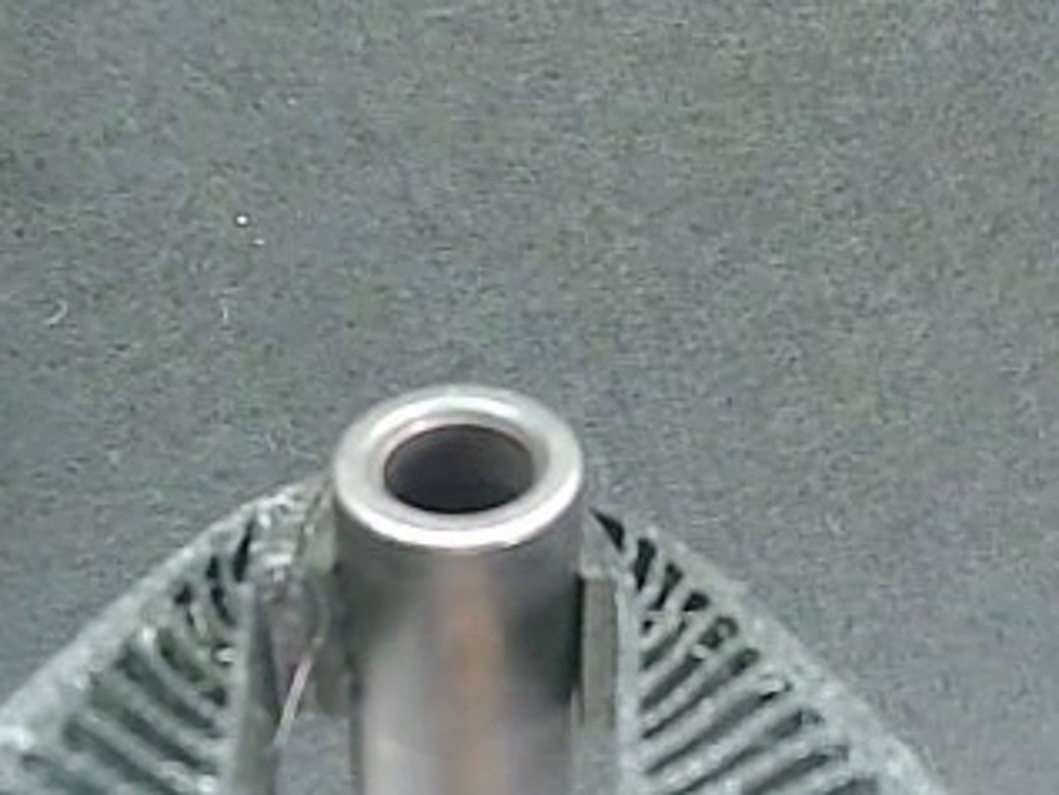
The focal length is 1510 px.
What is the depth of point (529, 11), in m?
0.26
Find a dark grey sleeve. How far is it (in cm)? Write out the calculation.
Position in the image: (456, 639)
Edges: (332, 627), (582, 627)
Apparent size = 582 - 332 = 250 px
Real size ≈ 2.0 cm
Depth = focal length * real size / apparent size = 1510 * 2.0 / 250 = 12.1 cm
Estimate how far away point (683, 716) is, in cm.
10.2
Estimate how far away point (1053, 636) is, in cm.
26.8
